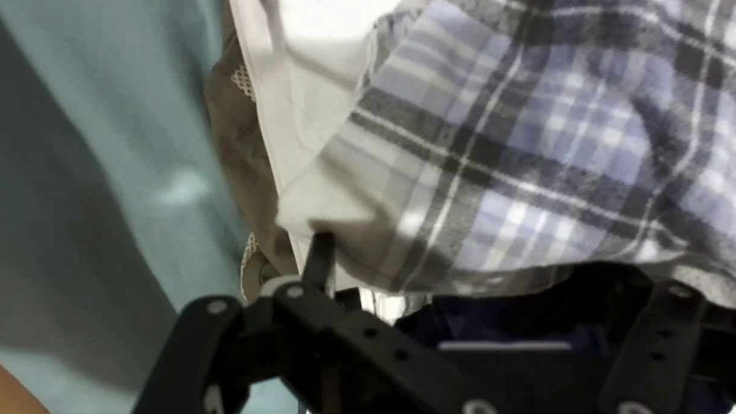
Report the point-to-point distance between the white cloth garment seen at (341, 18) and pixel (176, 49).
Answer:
85 mm
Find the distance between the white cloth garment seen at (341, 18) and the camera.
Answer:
186 mm
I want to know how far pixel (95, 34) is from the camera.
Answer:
200 mm
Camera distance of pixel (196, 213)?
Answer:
252 mm
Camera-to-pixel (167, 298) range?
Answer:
273 mm
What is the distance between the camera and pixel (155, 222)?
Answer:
248 mm
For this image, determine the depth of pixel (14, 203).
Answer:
227 mm
